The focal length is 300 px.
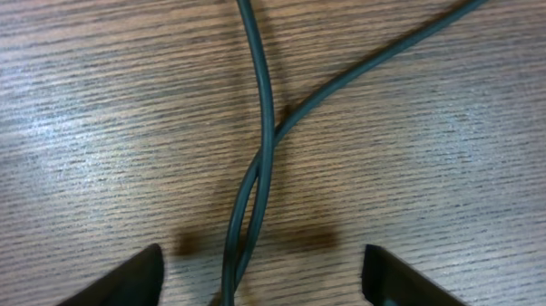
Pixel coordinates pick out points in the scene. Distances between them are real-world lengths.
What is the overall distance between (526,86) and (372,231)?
0.246 feet

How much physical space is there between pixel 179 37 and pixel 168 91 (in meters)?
0.018

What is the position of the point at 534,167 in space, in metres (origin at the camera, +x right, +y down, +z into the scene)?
(0.096, 0.005, 0.109)

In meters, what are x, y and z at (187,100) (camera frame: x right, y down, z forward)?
(-0.029, -0.018, 0.097)

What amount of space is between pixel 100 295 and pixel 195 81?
0.215 ft

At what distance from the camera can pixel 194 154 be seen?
9.9 centimetres

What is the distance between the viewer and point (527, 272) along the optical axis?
0.372 feet

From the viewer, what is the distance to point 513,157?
0.353 feet

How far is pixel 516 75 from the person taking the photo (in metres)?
0.104

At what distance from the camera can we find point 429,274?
11.1 cm

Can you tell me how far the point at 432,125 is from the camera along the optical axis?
0.104 meters

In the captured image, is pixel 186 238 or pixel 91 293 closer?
pixel 91 293

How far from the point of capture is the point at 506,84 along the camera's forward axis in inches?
4.11

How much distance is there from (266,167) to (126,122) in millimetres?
49

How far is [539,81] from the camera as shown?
0.345 ft

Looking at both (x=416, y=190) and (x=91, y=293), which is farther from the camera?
(x=416, y=190)

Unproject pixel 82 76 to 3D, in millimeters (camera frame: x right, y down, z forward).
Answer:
(-62, -25, 94)

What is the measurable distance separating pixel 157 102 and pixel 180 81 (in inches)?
0.42

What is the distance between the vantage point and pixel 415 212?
0.353 ft

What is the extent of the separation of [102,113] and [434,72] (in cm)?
11.4
